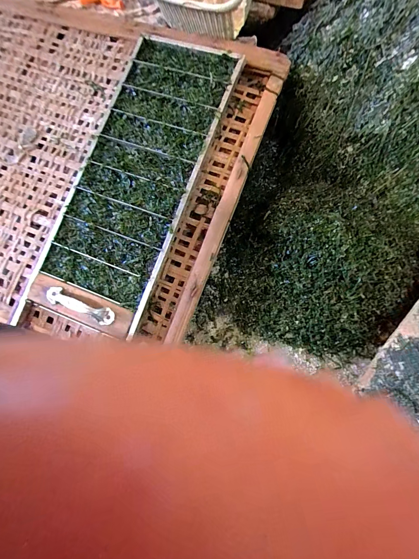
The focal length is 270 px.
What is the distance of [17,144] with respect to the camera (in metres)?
0.631

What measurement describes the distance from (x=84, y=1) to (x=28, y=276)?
0.757m

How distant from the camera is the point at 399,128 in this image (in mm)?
595

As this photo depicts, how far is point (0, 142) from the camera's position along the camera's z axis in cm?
64.4

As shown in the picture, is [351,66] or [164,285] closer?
[164,285]

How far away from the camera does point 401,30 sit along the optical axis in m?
0.574

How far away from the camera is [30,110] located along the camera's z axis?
25.52 inches

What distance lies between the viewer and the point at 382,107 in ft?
1.991

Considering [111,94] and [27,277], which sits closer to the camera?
[27,277]

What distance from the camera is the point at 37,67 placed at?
0.673 m

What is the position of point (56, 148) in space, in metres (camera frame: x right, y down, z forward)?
(-0.353, -0.302, 0.630)

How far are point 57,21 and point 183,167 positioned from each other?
0.547 metres

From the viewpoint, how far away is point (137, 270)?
0.536 meters

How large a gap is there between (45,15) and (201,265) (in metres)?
0.768

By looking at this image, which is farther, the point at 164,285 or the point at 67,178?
the point at 67,178

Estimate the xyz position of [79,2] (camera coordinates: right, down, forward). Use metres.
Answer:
(-0.353, -0.751, 0.738)

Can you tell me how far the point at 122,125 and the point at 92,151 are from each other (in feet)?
0.284

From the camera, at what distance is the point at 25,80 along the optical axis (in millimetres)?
665

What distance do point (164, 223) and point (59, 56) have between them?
0.538 metres

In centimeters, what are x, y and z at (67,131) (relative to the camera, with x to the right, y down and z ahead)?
(-33.1, -34.5, 63.4)

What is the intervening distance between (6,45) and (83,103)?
0.282m
